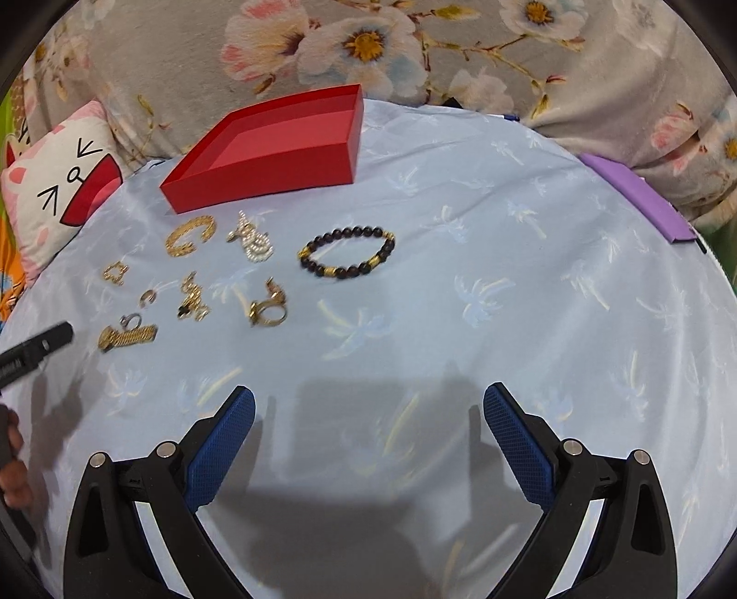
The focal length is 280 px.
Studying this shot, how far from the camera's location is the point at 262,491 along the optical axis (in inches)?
4.21

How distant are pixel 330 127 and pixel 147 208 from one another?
0.310 m

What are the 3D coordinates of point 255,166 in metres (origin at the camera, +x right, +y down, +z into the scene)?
(-0.117, -0.146, 0.247)

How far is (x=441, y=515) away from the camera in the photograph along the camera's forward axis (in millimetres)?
97

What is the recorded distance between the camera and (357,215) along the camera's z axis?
0.791 feet

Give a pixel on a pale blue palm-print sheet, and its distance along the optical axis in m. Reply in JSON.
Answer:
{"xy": [507, 300], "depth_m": 0.171}

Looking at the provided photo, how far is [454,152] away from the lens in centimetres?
30.4

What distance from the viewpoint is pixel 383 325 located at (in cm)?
16.5

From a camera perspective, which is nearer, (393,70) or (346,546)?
(346,546)

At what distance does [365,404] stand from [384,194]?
204 millimetres

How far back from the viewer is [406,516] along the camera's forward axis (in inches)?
3.89

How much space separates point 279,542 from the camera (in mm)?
91

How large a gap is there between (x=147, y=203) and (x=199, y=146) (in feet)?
0.408

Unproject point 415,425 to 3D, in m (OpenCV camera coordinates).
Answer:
(0.022, 0.055, 0.127)

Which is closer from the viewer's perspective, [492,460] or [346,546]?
[346,546]

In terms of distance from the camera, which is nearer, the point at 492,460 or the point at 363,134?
the point at 492,460

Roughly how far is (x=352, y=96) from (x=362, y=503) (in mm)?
508

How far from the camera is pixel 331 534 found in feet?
0.311
